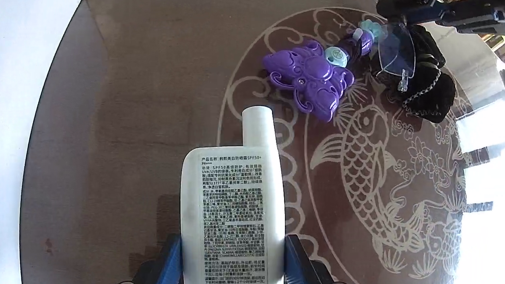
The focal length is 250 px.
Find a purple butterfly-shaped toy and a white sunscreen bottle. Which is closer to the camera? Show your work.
Purple butterfly-shaped toy: pixel (307, 75), depth ≈ 15.1 cm
White sunscreen bottle: pixel (233, 220), depth ≈ 11.1 cm
Depths: 11.1 < 15.1
Closer: white sunscreen bottle
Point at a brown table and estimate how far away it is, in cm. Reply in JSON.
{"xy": [164, 40], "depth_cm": 15.6}
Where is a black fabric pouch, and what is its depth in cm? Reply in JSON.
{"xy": [426, 87], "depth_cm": 15.6}
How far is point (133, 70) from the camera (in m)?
0.15
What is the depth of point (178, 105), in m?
0.15
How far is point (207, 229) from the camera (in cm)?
11.1
